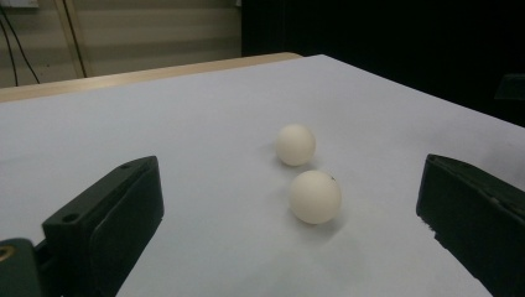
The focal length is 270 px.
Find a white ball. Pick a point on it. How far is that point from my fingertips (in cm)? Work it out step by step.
Where the fingertips would meet: at (287, 164), depth ≈ 11.2 cm
White ball: at (313, 188), depth ≈ 18.7 cm
Ahead = object depth - fingertip depth = 18.7 - 11.2 = 7.5 cm
Right of the fingertips ≈ 2.6 cm
Down from the fingertips ≈ 2.2 cm
Distance = √(ahead² + right² + down²) = √(7.5² + 2.6² + 2.2²) = 8.2 cm
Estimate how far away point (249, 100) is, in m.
0.370
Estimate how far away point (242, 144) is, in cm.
28.3
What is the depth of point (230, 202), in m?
0.214
